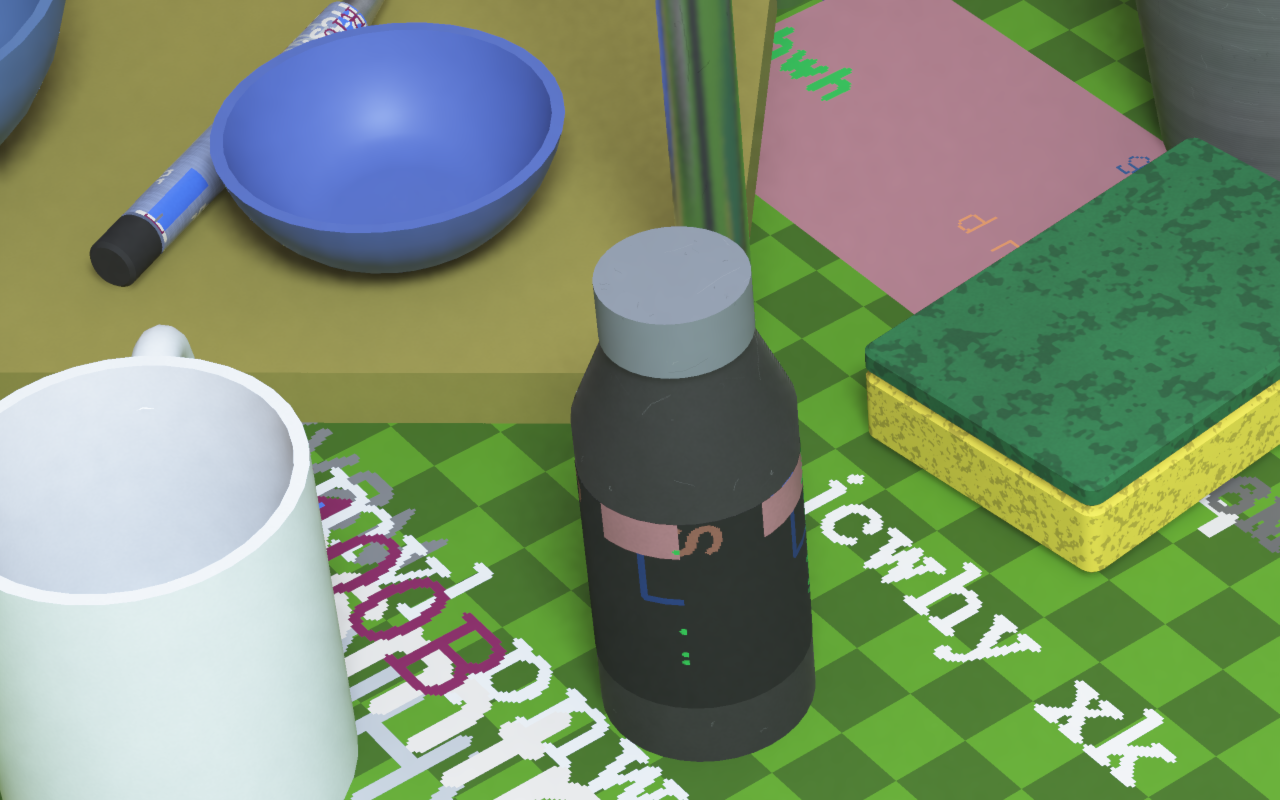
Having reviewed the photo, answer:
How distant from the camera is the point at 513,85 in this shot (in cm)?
93.8

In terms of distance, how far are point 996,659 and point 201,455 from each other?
16.8cm

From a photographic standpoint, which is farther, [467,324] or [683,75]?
[467,324]

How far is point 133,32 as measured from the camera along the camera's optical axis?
1.004 m

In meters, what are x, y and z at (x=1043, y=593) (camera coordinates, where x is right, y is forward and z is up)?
(0.084, 0.843, -0.040)

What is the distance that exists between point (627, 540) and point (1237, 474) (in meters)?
0.158

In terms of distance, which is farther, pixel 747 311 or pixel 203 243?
pixel 203 243

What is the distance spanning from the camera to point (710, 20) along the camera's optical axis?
2.678 feet

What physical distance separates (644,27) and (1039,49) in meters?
0.097

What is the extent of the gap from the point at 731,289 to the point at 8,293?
23.4 cm

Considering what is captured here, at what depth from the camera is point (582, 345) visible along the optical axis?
0.895 m

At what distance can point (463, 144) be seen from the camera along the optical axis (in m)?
0.946

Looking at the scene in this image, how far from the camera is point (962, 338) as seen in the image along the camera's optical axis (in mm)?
870

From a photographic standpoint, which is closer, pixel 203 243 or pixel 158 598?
pixel 158 598

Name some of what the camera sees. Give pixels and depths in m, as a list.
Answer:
- bottle (692,504): 0.769 m
- sponge (1101,360): 0.860 m

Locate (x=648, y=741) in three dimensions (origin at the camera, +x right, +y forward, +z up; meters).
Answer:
(0.002, 0.814, -0.069)

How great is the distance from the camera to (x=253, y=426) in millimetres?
798

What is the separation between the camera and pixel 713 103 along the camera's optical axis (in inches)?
32.63
